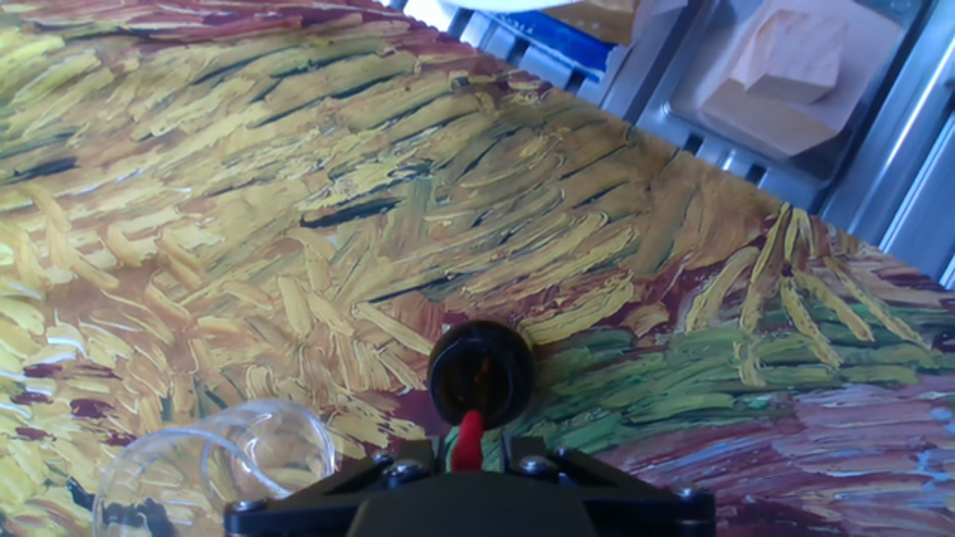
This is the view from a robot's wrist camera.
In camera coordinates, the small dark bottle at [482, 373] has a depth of 31.0 cm.
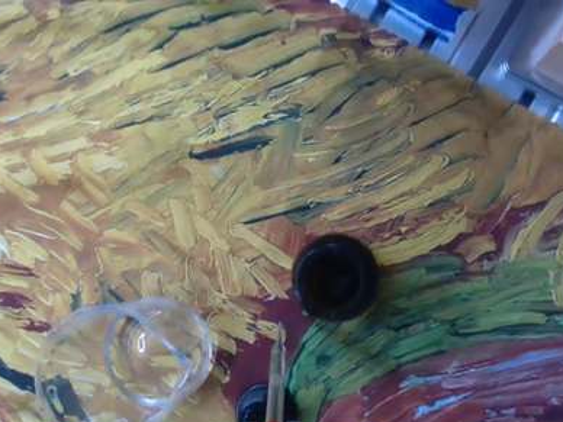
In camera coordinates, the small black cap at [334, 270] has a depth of 37.9 cm.
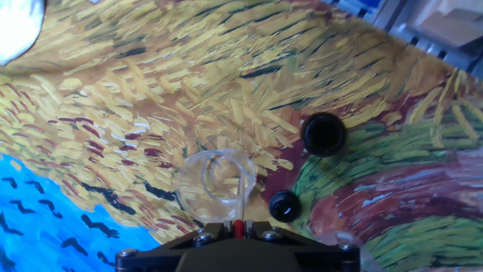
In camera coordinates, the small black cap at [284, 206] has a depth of 46.7 cm.
